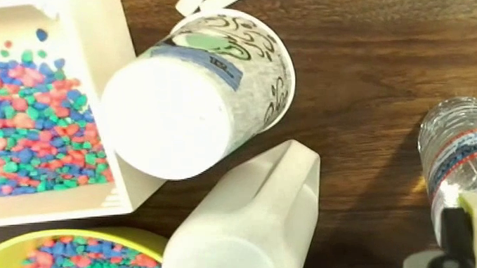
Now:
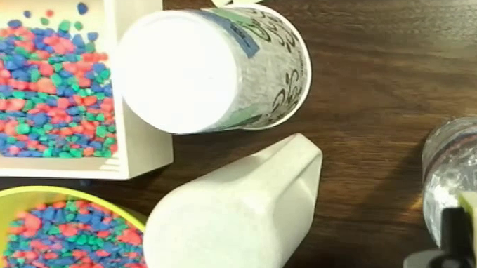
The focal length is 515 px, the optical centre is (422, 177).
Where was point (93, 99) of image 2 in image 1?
[75, 128]
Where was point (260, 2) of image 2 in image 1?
[229, 6]
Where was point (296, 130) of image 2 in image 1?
[289, 133]
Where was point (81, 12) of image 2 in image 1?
[42, 39]
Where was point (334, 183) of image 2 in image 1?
[333, 177]
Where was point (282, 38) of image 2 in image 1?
[261, 48]
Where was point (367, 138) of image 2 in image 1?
[360, 130]
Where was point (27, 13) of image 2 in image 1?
out of view
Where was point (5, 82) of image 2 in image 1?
out of view
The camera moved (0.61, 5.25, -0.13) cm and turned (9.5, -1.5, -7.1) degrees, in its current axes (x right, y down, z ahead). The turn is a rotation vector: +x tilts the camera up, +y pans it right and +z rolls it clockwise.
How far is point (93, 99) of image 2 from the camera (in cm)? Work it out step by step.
Match in image 1: (75, 128)
Lens distortion: small
With the camera's turn undone = (75, 128) rotated by (-9.5, 1.5, 7.1) degrees = (100, 173)
Shift in y = 173 - 99 = 74 px
Pixels from centre = 173 - 177 = -4 px
Depth = (focal length * move down - pixels from centre * move ahead) / shift = (515 * 5.25 - (-4) * (-0.13)) / 74 = (2703.75 - 0.52) / 74 = 2703.23 / 74 = 36.5 cm
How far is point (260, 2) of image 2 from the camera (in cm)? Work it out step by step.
Match in image 1: (229, 6)
Lens distortion: small
With the camera's turn undone = (229, 6) rotated by (-9.5, 1.5, 7.1) degrees = (268, 77)
Shift in y = 77 - 2 = 75 px
Pixels from centre = 77 - 177 = -100 px
Depth = (focal length * move down - pixels from centre * move ahead) / shift = (515 * 5.25 - (-100) * (-0.13)) / 75 = (2703.75 - 13) / 75 = 2690.75 / 75 = 35.9 cm
